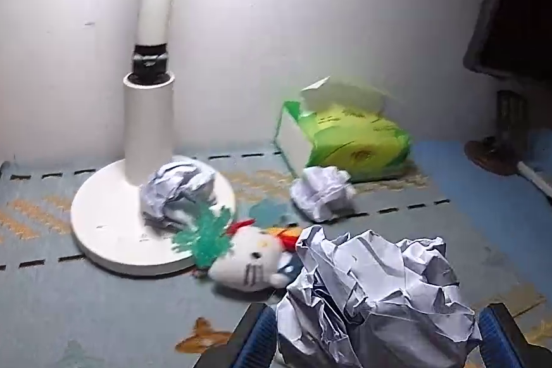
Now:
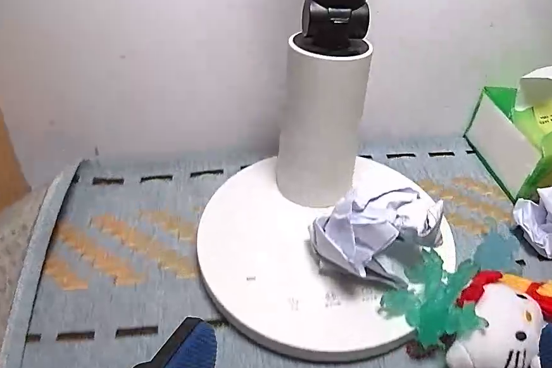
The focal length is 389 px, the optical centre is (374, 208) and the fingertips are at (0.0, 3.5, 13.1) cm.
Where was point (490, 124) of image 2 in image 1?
[286, 129]
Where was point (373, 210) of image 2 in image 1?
[166, 176]
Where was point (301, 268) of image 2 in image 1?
[134, 223]
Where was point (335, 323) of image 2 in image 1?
[145, 252]
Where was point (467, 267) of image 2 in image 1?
[229, 215]
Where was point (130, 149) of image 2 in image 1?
[36, 155]
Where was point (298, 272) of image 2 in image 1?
[131, 225]
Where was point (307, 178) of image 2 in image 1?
[140, 169]
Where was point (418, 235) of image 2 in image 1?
[193, 193]
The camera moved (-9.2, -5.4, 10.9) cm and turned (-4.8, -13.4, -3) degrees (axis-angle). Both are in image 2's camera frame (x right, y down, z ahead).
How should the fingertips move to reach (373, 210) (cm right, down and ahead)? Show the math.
Match in image 1: (166, 176)
Lens distortion: too large to triangulate
Depth by eye ~ 18.4 cm
Right of the camera = (x - centre x) * depth / focal length = (373 - 374) * 18.4 / 389 = 0.0 cm
Down from the camera = (y - centre y) * depth / focal length = (210 - 208) * 18.4 / 389 = 0.1 cm
From the fingertips = (right, down, depth) - fingertips = (0.0, 0.1, 18.4) - (0.0, 3.5, 13.1) = (0.0, -3.4, 5.3) cm
Between the fingers? no
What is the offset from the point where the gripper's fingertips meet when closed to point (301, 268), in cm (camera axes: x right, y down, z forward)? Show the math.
Match in image 1: (134, 223)
Lens distortion: noticeable, but triangulation still works here
With the camera's turn undone = (134, 223) rotated by (4.8, 13.4, 3) degrees = (246, 181)
Parallax in y = 181 - 268 = -87 px
Pixels from centre = 181 - 208 = -27 px
Depth = (focal length * move down - pixels from centre * move ahead) / parallax = (389 * (-5.4) - (-27) * 10.9) / (-87) = (-2100.6 - (-294.3)) / (-87) = -1806.3 / (-87) = 20.8 cm
Right of the camera = (x - centre x) * depth / focal length = (301 - 374) * 20.8 / 389 = -3.9 cm
Down from the camera = (y - centre y) * depth / focal length = (268 - 208) * 20.8 / 389 = 3.2 cm
From the fingertips = (right, down, depth) - fingertips = (-3.9, 3.2, 20.8) - (0.0, 3.5, 13.1) = (-3.9, -0.3, 7.7) cm
Between the fingers? no
